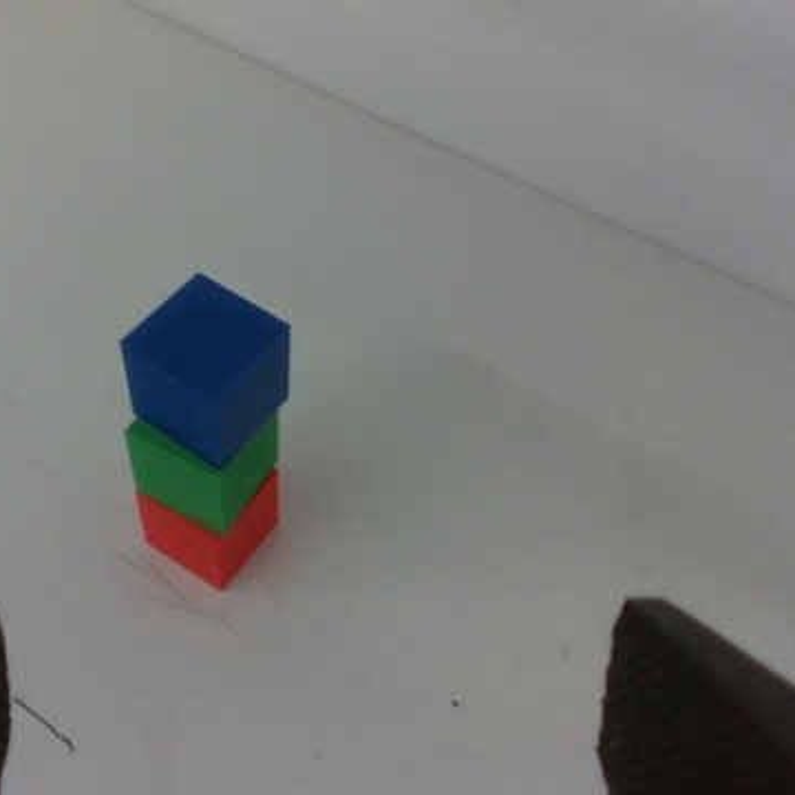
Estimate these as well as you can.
Q: How big is the gap between the gripper tips and the green cube located at (199,489)? Report lengths in cm. Digits only.
A: 32.3
